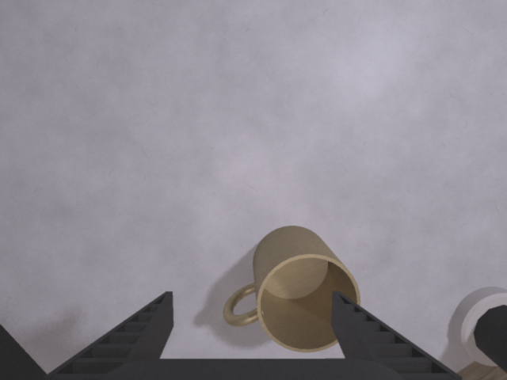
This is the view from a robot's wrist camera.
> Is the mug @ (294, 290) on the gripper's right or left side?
From what I can see, right.
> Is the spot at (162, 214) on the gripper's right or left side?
From what I can see, left.
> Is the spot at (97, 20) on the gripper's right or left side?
From what I can see, left.
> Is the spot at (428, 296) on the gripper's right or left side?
From what I can see, right.
